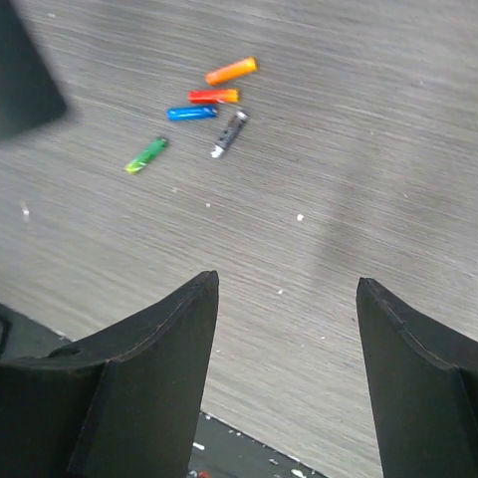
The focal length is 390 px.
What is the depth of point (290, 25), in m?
0.30
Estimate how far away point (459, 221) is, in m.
0.28
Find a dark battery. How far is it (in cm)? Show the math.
Pixel: (239, 119)
Opposite edges: (214, 158), (244, 111)
Size in the image = sqrt((244 - 214)^2 + (158 - 111)^2) = 56 px
Physical size ≈ 4.4 cm
Distance = focal length * physical size / size in the image = 390 * 4.4 / 56 = 30.6 cm
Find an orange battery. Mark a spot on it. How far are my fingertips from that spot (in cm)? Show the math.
Where the fingertips would meet: at (285, 285), depth ≈ 14.9 cm
Orange battery: at (244, 67), depth ≈ 30.4 cm
Forward = object depth - fingertip depth = 30.4 - 14.9 = 15.5 cm
Right of the fingertips ≈ -3.5 cm
Down from the fingertips ≈ -15.2 cm
Distance = sqrt(forward^2 + right^2 + down^2) = sqrt(15.5^2 + (-3.5)^2 + (-15.2)^2) = 22.0 cm
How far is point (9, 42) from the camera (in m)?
0.15
